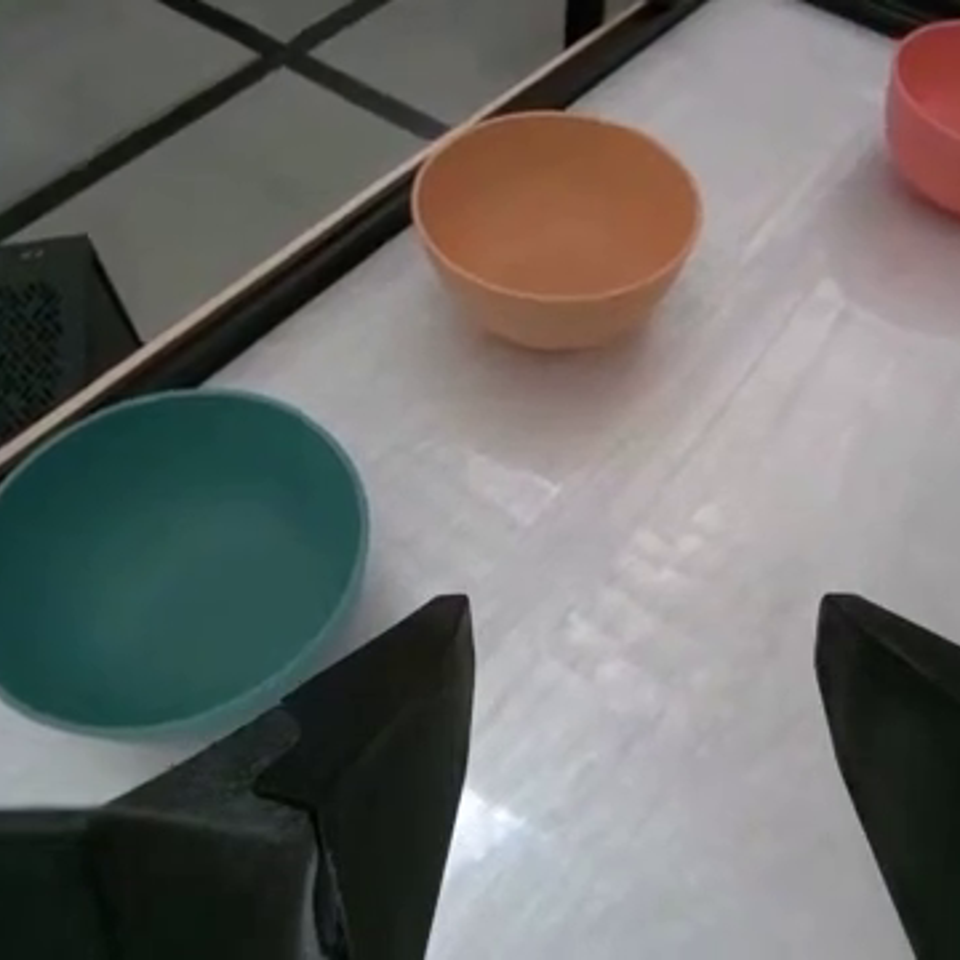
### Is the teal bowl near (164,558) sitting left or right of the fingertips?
left

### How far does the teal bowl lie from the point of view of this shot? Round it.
15 in

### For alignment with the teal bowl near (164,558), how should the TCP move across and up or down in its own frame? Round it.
left: 8 in, down: 4 in

